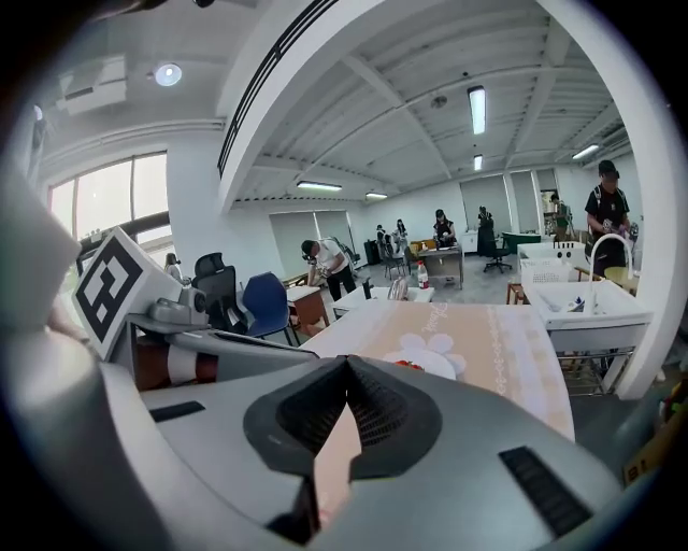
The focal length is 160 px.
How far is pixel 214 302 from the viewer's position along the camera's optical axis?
116.2 cm

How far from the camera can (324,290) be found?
4.069 metres

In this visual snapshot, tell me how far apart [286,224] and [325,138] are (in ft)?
8.874

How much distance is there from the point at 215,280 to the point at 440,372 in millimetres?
1602

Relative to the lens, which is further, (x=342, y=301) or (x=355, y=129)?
(x=355, y=129)

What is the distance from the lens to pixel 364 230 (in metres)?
5.498

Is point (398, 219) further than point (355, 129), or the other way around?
point (398, 219)

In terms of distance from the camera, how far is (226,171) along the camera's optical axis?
2.127 m

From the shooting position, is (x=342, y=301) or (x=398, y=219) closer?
(x=342, y=301)

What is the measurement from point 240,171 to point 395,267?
4.324 m

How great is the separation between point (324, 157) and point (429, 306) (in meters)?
2.795

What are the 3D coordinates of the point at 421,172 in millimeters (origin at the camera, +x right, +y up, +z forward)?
(2108, 2938, 3898)

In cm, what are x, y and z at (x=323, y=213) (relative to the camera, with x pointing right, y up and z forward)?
(-77.7, 200.7, 494.6)

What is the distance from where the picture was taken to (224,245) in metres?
3.214

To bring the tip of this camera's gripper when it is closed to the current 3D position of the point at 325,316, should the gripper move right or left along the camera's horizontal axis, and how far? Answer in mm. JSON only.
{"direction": "left", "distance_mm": 287}

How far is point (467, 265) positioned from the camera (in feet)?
12.218

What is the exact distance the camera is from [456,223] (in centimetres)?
444.6

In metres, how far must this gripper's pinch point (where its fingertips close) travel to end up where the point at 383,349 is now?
0.320

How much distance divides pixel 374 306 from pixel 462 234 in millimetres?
5306

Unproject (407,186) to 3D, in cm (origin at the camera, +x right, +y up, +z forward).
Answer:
(197.7, 293.5, 472.7)

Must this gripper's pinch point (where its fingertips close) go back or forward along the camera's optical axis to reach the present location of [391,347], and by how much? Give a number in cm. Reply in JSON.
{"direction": "forward", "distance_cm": 27.5}

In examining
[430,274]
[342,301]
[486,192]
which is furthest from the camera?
[486,192]

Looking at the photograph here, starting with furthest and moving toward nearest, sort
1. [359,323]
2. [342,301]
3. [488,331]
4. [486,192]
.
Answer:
1. [486,192]
2. [342,301]
3. [359,323]
4. [488,331]

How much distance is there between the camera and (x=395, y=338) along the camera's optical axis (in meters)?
0.411

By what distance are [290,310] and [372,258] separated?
3.902 m

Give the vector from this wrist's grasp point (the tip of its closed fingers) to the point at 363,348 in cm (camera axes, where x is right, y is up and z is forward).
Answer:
(5.0, -13.6, 29.9)

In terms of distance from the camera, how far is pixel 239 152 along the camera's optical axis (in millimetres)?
1603
